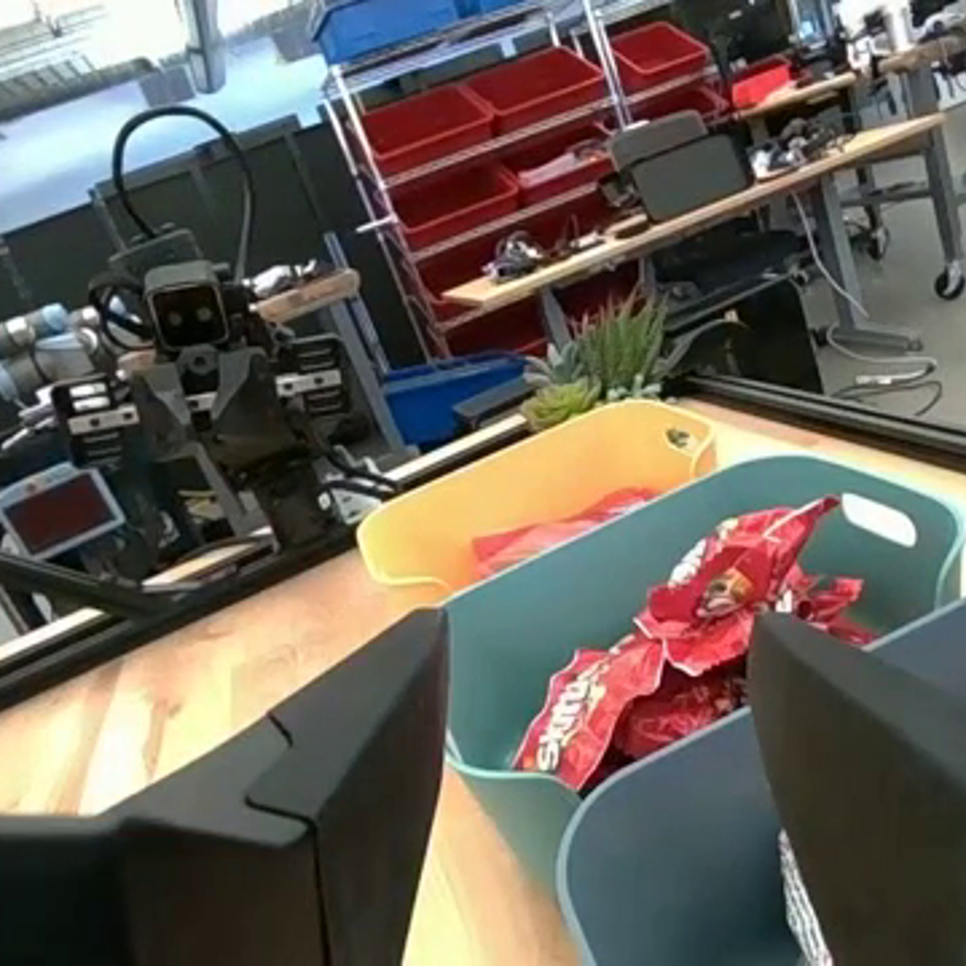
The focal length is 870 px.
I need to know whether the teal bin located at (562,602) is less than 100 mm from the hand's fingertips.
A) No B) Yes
A)
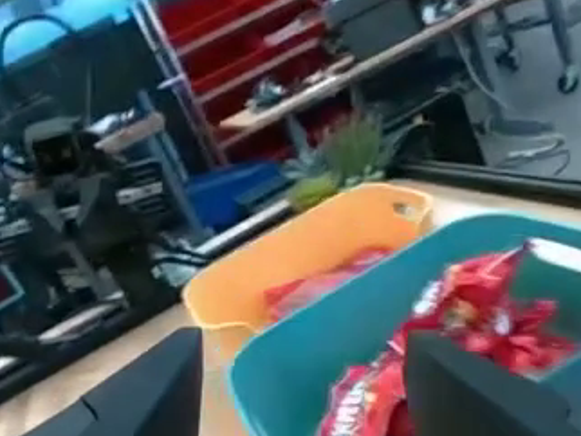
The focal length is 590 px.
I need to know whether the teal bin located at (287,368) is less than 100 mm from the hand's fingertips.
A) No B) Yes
A)
